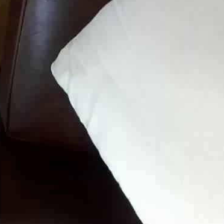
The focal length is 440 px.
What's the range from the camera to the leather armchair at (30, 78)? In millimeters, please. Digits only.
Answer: 778
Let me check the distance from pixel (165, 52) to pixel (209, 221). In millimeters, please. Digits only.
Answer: 195
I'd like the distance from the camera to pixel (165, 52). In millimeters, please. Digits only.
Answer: 531
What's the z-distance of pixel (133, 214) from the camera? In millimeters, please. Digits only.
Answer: 793
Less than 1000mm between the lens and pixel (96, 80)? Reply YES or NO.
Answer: YES
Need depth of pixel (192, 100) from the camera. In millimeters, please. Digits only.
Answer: 513
